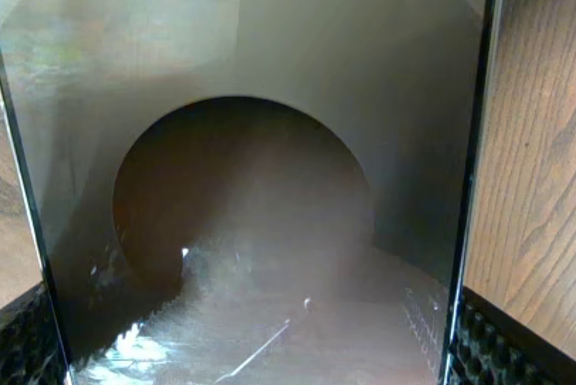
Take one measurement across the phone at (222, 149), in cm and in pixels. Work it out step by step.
Actual size ≈ 7.7 cm
Opposite edges: (15, 153), (477, 146)
Size in pixels = √((477 - 15)² + (153 - 146)²) = 462 px
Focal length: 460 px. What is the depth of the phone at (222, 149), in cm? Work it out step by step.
Distance = focal length × actual size / size in pixels = 460 × 7.7 / 462 = 7.7 cm
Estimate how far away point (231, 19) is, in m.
0.070
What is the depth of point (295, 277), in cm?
8.4
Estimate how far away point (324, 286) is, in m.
0.084
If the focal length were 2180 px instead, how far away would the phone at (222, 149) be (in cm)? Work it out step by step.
Distance = focal length × actual size / size in pixels = 2180 × 7.7 / 462 = 36.3 cm
